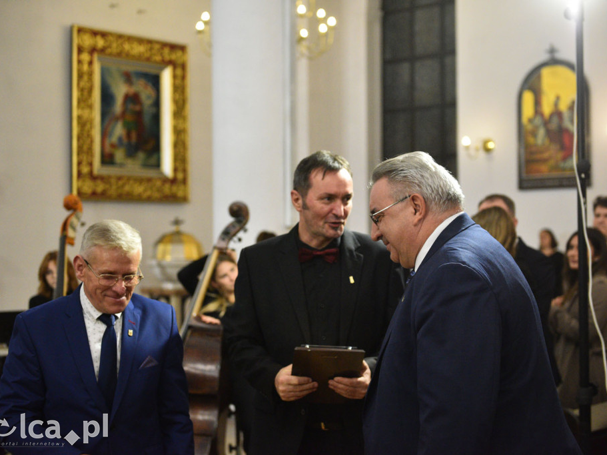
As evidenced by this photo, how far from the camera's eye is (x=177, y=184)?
10120mm

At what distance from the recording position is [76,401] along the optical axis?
2294 millimetres

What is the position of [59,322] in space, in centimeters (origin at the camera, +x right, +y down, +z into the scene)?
(-82, 32, 237)

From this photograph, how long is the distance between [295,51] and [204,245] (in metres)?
3.96

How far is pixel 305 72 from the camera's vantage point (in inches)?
408

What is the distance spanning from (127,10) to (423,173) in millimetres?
8682

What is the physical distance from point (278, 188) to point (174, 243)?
3.19 metres

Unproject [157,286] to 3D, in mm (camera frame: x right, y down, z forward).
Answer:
(-1971, 801, 9575)

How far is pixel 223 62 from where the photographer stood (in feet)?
21.9

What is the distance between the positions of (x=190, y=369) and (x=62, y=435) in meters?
1.72

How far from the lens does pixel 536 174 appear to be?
31.2ft

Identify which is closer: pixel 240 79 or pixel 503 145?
pixel 240 79

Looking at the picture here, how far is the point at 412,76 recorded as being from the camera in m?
10.9

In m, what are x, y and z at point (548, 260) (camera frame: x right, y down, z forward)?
(1.51, 0.21, 4.35)

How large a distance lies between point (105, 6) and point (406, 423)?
8924 mm

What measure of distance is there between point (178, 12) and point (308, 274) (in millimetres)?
8412

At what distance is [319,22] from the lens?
1054 centimetres

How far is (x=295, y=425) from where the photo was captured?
2577mm

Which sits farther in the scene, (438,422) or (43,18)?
(43,18)

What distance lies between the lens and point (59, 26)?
30.1ft

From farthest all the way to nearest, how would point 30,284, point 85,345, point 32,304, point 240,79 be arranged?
1. point 30,284
2. point 240,79
3. point 32,304
4. point 85,345

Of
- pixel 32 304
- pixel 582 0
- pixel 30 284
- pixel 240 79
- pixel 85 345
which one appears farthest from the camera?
pixel 30 284

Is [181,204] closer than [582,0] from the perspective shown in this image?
No
